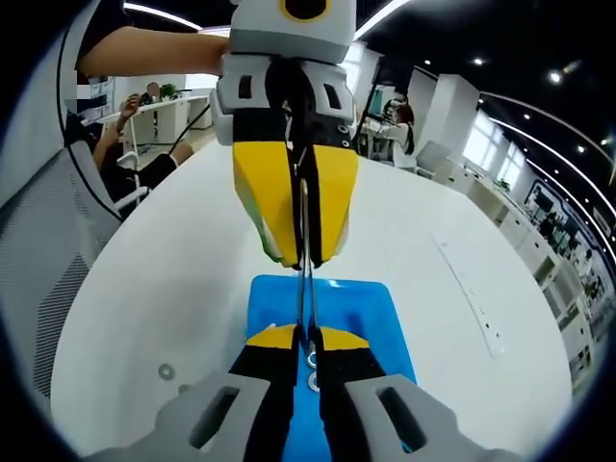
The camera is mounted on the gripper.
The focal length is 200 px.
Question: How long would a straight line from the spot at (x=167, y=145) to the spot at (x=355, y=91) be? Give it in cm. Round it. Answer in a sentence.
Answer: The vector from the spot at (x=167, y=145) to the spot at (x=355, y=91) has a length of 354 cm.

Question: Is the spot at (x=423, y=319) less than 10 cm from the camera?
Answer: no

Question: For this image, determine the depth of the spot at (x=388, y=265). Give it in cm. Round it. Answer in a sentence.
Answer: The spot at (x=388, y=265) has a depth from the camera of 29 cm.

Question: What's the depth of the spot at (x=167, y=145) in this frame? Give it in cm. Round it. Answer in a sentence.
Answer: From the lens, the spot at (x=167, y=145) is about 241 cm away.

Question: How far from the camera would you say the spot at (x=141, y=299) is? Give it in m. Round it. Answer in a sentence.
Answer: The spot at (x=141, y=299) lies at roughly 0.15 m from the camera.

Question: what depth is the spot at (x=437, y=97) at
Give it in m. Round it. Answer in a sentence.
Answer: From the lens, the spot at (x=437, y=97) is about 2.80 m away.

